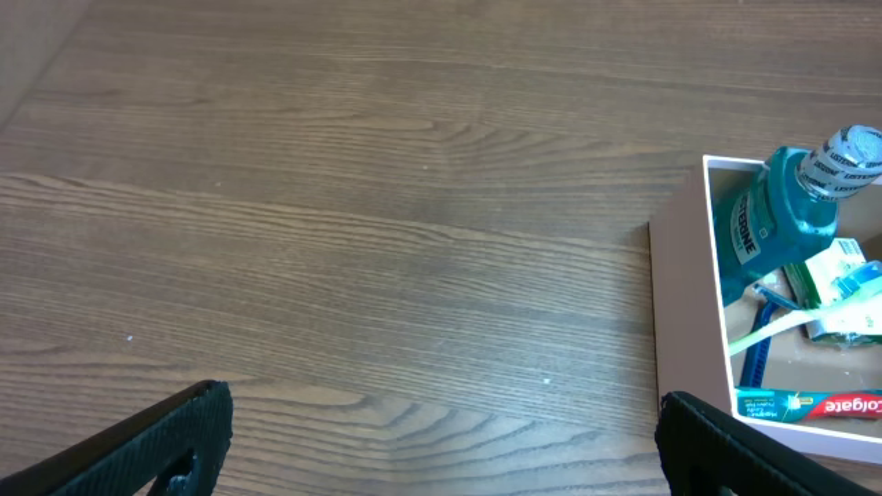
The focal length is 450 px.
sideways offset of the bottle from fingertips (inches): 8 right
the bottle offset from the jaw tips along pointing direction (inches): 7
